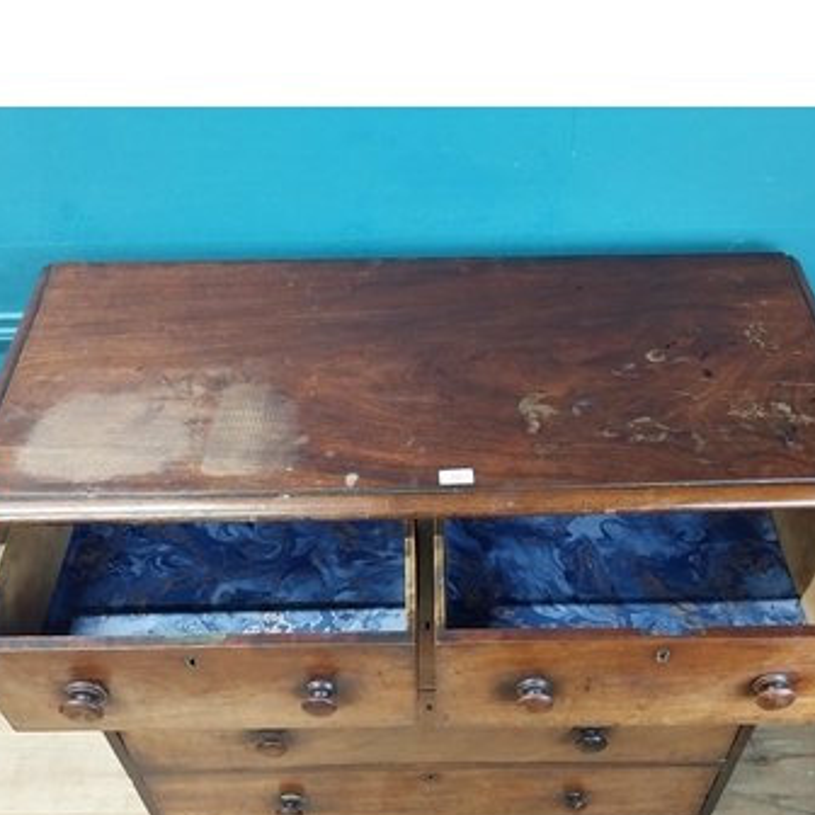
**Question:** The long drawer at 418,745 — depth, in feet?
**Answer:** ~5.6 feet

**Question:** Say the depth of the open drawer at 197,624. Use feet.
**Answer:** ~5.3 feet

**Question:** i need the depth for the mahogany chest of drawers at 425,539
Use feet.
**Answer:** ~5.0 feet

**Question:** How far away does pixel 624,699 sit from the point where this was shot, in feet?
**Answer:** ~4.9 feet

